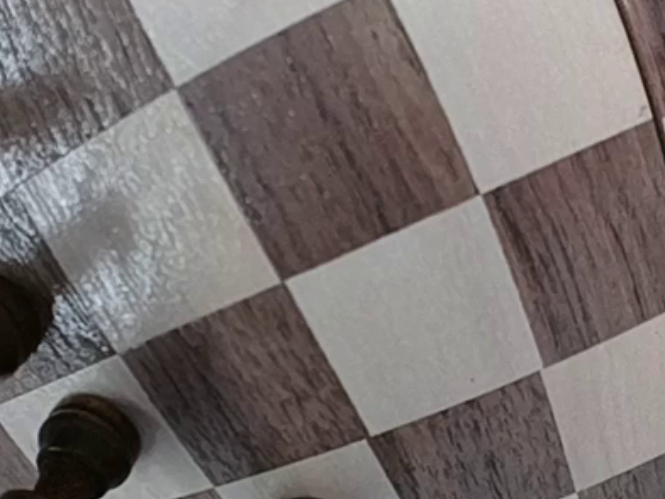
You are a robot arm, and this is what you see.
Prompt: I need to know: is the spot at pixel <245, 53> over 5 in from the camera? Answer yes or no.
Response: No.

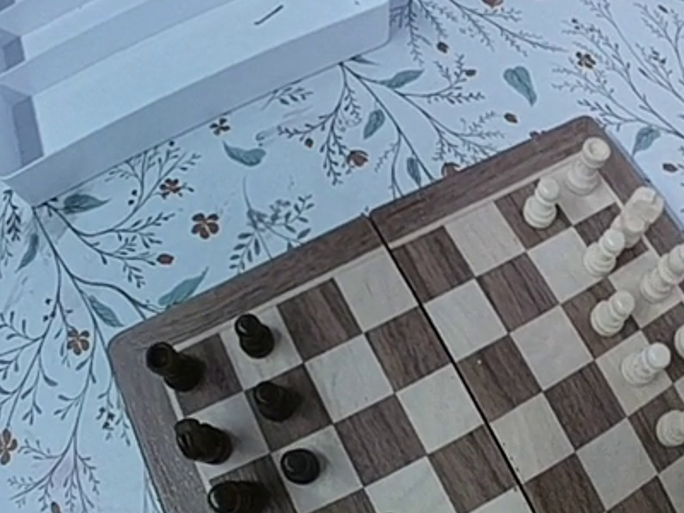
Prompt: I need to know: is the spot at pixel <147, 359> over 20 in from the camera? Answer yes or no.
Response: No.

